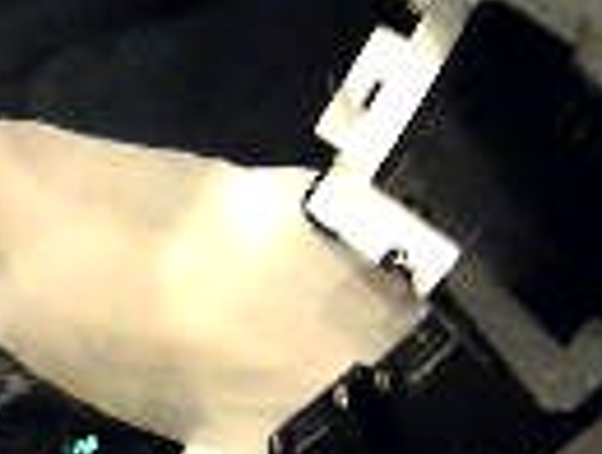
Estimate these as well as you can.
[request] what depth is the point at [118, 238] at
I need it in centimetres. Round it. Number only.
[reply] 13
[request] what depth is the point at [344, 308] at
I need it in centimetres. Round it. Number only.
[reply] 12
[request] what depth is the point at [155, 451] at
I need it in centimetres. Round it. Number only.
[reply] 46
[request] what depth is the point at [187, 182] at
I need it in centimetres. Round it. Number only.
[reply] 10
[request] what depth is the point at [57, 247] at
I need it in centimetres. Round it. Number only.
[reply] 14
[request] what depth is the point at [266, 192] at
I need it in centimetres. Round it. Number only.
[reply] 10
